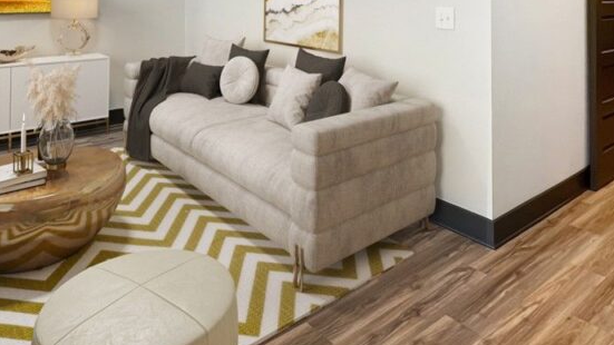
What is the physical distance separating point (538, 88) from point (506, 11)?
57 cm

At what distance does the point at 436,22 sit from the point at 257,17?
217cm

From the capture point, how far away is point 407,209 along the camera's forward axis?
3006 mm

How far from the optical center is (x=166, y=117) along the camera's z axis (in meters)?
4.13

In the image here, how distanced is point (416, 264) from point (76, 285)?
5.30 feet

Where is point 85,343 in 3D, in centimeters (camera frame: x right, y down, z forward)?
(-58, 45, 160)

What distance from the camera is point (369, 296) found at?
2587mm

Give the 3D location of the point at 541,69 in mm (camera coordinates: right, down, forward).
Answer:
(1384, -608, 3218)

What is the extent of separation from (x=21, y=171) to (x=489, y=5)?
2.46 meters

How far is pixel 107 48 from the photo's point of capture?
5811mm

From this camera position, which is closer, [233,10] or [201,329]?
[201,329]

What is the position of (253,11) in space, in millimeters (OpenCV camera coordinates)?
(-460, -1420, 4971)

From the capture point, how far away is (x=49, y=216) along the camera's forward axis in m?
2.70

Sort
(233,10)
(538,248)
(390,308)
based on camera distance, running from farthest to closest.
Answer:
(233,10), (538,248), (390,308)

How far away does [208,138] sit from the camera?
3494 millimetres

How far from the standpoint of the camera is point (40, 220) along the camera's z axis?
2.69 meters

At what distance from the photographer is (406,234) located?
3227 mm

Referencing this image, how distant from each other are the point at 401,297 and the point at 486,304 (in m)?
0.37

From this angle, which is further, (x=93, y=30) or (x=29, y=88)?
(x=93, y=30)

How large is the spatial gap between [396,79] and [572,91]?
116 cm

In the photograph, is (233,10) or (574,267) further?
(233,10)

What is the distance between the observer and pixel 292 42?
444 centimetres

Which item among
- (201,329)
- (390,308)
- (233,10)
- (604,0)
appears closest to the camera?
(201,329)
